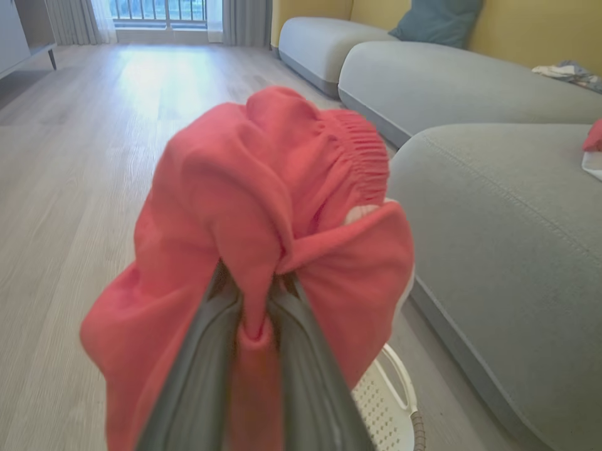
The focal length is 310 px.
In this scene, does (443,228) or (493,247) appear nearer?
(493,247)

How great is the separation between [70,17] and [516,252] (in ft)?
11.807

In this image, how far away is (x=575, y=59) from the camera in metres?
1.192

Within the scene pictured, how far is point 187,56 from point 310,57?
1167 millimetres

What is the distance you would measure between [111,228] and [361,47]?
143.0cm

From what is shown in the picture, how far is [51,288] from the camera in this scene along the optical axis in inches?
24.05

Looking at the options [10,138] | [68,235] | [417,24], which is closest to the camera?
[68,235]

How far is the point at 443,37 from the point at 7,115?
2.170 m

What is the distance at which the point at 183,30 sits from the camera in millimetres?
2875

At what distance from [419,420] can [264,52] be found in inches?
125.54

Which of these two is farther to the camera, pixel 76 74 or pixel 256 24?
pixel 256 24

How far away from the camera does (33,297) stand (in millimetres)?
588

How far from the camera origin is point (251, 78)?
81.95 inches

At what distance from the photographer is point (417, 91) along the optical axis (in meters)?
1.187

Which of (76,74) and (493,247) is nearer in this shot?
(493,247)

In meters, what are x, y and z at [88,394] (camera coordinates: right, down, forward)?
(-0.352, 0.283, 0.471)

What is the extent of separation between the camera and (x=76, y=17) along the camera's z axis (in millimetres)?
2416

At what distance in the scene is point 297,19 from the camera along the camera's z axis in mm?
2305

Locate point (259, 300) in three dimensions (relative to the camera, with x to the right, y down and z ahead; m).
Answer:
(-0.012, 0.021, 0.086)

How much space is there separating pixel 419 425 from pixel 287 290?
14.91 inches

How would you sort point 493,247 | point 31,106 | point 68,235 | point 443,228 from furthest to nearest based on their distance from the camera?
1. point 31,106
2. point 68,235
3. point 443,228
4. point 493,247

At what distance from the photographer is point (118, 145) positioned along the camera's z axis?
3.750ft

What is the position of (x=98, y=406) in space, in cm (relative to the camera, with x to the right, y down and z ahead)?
(-32.6, 29.5, 45.9)
